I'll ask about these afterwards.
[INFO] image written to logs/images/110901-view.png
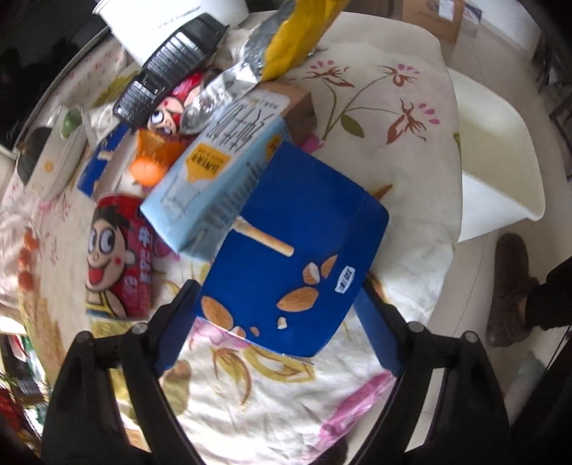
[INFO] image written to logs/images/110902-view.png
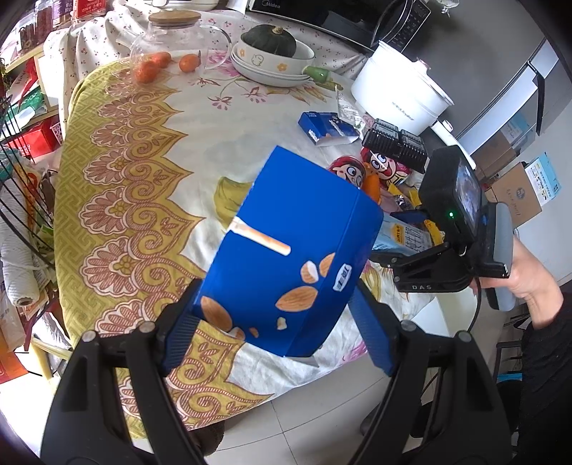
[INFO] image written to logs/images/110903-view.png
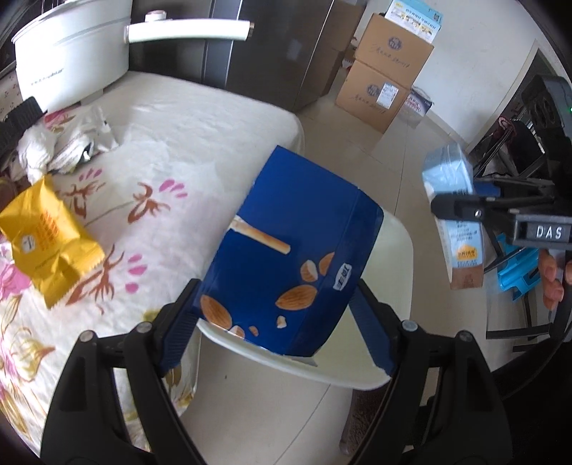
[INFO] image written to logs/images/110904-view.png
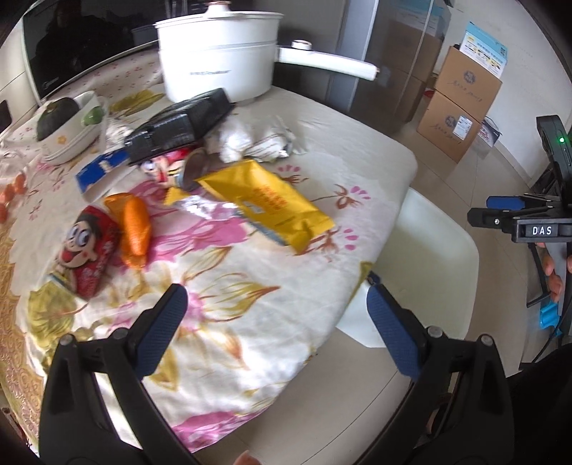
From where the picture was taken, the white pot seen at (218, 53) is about 25 centimetres away.
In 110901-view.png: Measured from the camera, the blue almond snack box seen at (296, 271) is 9 centimetres away.
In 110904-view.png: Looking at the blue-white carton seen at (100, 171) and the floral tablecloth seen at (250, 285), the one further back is the blue-white carton.
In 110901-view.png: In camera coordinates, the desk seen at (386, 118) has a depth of 14 centimetres.
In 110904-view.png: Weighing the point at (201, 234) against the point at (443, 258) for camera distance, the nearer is the point at (201, 234).
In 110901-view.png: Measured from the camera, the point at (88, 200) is 20 centimetres away.
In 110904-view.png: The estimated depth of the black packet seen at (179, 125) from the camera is 17 centimetres.
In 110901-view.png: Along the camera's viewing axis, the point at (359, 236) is 10 centimetres out.
